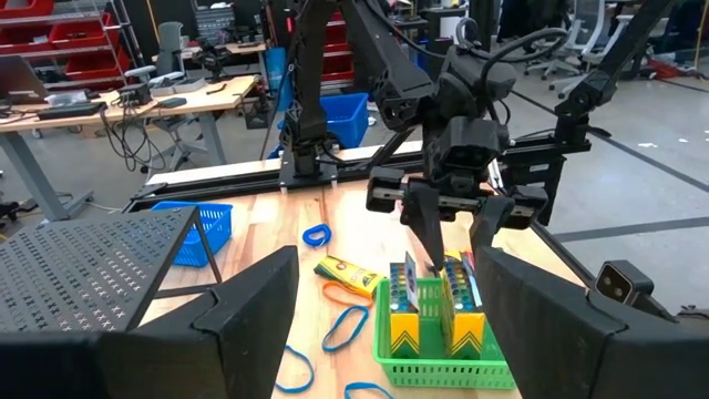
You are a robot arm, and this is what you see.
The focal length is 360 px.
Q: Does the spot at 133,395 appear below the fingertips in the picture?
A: Yes
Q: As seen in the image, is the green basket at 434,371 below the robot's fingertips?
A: Yes
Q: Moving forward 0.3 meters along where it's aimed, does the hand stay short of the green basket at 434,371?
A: No
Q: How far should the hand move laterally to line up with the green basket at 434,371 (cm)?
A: Right 6.3 centimeters
